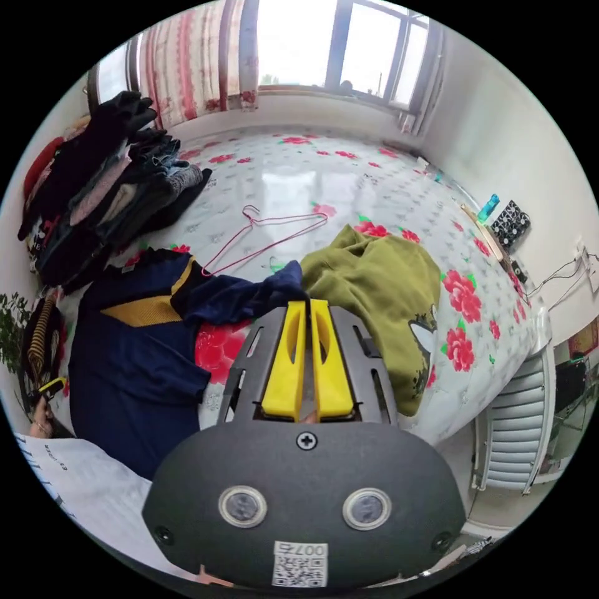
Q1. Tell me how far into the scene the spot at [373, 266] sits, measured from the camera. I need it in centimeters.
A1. Somewhere near 32.8 cm.

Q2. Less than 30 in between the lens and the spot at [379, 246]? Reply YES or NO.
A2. YES

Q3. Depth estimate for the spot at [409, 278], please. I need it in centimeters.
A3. Estimated at 34.1 cm.

